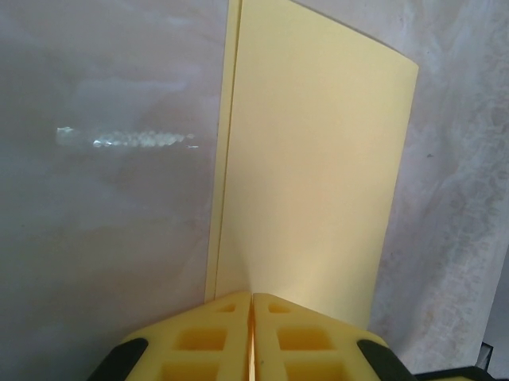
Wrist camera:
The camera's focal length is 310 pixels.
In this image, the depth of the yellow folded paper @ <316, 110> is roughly 9.6 centimetres.
